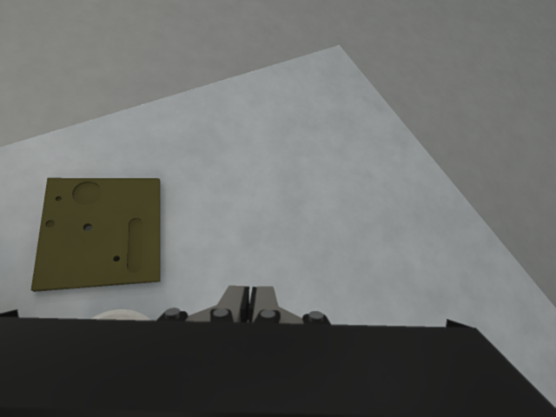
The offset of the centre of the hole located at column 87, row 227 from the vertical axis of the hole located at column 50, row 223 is 41 millimetres.
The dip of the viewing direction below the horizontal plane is 62°.
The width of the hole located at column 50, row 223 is 10 millimetres.
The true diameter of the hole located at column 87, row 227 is 10 millimetres.
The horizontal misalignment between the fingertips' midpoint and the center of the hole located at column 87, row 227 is 201 millimetres.
